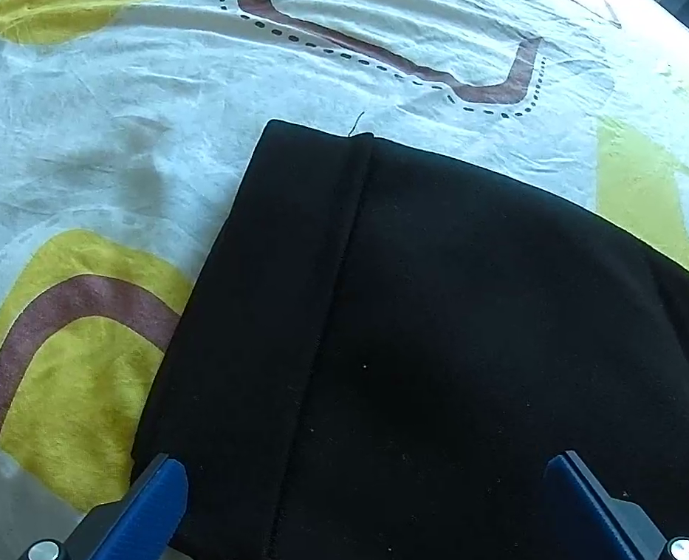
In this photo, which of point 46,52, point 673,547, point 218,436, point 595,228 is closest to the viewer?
point 673,547

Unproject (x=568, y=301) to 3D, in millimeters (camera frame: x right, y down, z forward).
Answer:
(80, 6, 149)

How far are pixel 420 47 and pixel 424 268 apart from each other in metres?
0.20

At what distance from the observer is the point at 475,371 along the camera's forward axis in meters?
0.13

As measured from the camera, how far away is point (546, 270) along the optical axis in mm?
153

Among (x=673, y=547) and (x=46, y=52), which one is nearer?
(x=673, y=547)

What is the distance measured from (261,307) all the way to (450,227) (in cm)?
6.9

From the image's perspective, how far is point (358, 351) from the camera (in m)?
0.13

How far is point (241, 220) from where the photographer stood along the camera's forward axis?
0.465 feet

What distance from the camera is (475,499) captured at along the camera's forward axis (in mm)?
112

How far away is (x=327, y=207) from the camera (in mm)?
148

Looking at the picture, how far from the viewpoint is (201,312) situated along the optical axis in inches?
5.12

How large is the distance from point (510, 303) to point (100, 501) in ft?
0.47

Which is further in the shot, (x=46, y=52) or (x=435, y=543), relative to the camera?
(x=46, y=52)

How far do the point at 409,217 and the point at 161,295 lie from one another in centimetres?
8.6

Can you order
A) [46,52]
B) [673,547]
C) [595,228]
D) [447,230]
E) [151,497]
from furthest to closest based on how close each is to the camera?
1. [46,52]
2. [595,228]
3. [447,230]
4. [151,497]
5. [673,547]

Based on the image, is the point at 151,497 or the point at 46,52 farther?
the point at 46,52

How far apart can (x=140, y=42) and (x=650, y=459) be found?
12.21 inches

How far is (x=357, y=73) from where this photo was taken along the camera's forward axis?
0.23 meters

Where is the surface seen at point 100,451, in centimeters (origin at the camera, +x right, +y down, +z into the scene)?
(-7.2, 4.8, 11.3)

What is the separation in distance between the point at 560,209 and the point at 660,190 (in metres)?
0.18

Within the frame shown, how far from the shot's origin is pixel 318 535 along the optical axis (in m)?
0.10

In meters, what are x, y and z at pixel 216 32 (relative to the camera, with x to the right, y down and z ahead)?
(-0.075, -0.147, 0.232)
